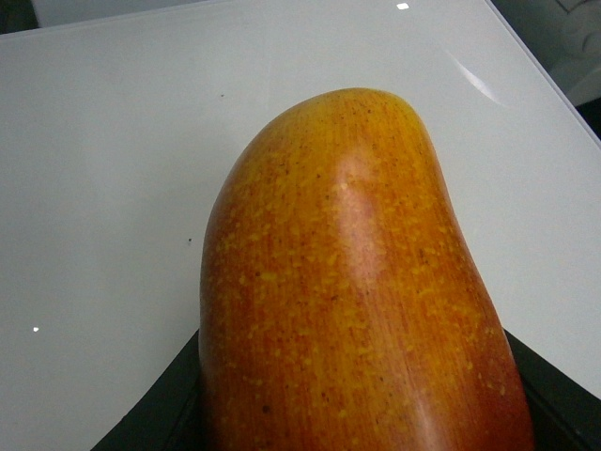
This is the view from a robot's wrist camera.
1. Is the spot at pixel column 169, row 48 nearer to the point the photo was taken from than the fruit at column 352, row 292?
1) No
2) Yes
1
